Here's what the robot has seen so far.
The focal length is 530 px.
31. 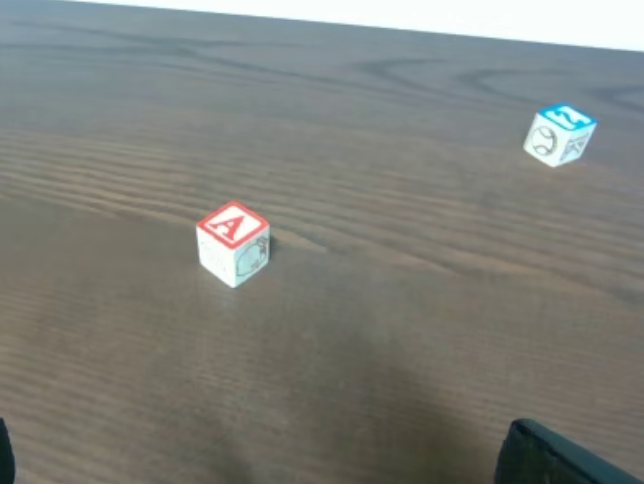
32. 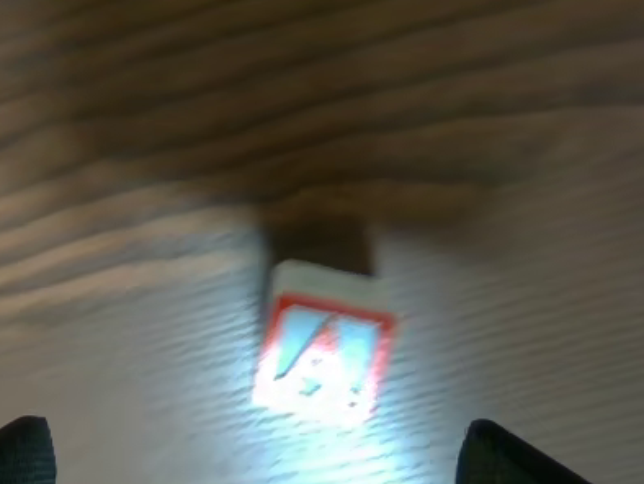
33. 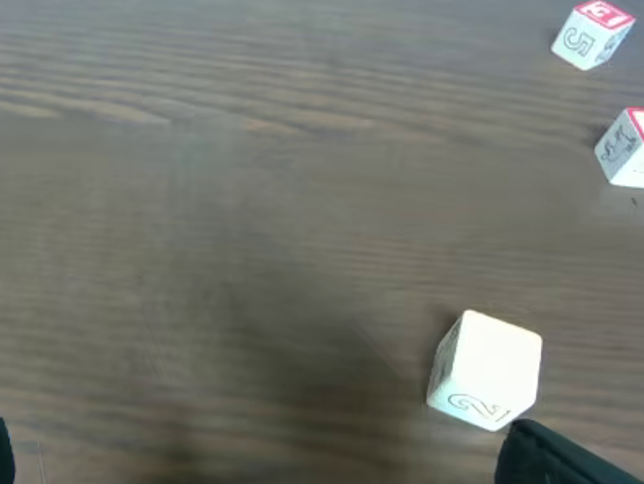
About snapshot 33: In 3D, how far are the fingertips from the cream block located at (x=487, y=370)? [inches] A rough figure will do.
5 inches
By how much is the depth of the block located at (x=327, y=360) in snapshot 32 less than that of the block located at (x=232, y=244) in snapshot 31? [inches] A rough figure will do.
6 inches
